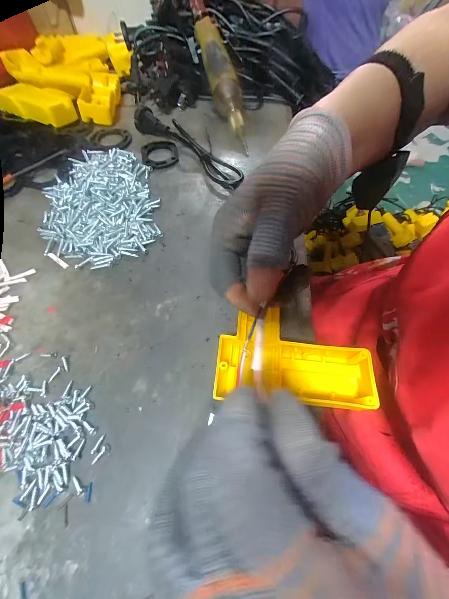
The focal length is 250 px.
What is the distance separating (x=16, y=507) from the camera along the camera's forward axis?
0.17m

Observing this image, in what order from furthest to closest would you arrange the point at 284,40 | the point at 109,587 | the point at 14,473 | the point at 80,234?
1. the point at 284,40
2. the point at 80,234
3. the point at 14,473
4. the point at 109,587

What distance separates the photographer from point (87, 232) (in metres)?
0.27

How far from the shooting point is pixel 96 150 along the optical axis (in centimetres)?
34.7

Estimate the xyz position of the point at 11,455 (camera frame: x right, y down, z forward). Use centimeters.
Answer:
(-15.3, 11.2, 17.9)

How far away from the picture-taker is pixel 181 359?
0.709ft

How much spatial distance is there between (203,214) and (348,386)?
228 mm

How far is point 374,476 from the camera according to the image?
25.4 centimetres

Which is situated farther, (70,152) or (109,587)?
(70,152)

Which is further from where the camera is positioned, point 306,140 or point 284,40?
point 284,40

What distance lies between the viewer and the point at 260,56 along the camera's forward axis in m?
0.40

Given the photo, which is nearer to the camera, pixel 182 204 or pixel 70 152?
pixel 182 204

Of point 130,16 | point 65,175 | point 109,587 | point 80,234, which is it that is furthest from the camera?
point 130,16

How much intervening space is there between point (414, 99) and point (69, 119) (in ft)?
1.36

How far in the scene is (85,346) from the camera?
0.22 metres

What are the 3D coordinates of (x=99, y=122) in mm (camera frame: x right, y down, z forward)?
(-187, -263, 372)

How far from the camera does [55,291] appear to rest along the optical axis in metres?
0.25

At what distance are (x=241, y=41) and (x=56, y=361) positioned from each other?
52.5 cm

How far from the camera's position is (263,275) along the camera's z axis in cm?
15.0

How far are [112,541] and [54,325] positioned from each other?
172 millimetres

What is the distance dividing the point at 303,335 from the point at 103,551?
0.20m

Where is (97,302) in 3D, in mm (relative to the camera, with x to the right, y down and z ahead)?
(-123, 3, 241)
